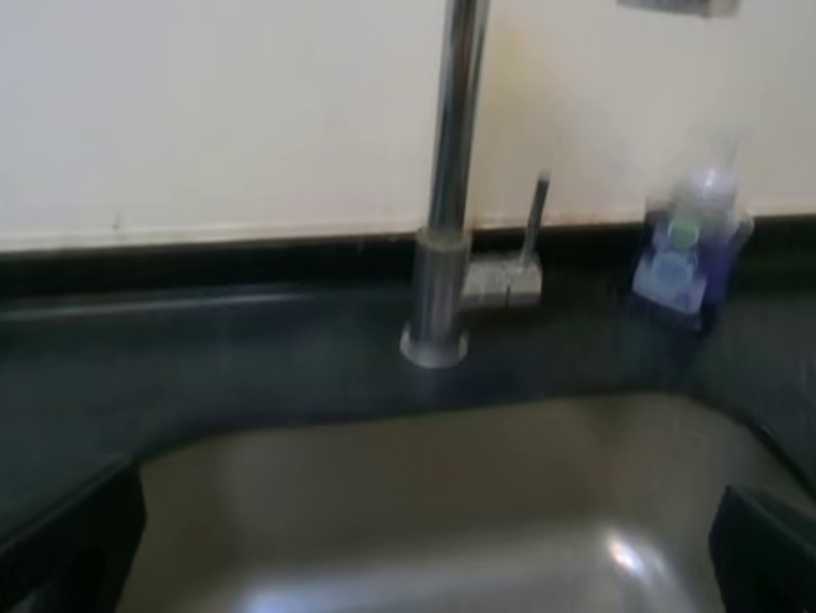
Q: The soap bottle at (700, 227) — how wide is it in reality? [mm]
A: roughly 72 millimetres
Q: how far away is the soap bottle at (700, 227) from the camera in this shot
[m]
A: It's about 0.434 metres away.
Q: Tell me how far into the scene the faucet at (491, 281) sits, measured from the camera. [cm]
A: Roughly 40.1 centimetres.
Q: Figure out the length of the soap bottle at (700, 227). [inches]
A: 5.5 inches or so.
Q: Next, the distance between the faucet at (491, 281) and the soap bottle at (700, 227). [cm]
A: Somewhere around 16.7 centimetres.
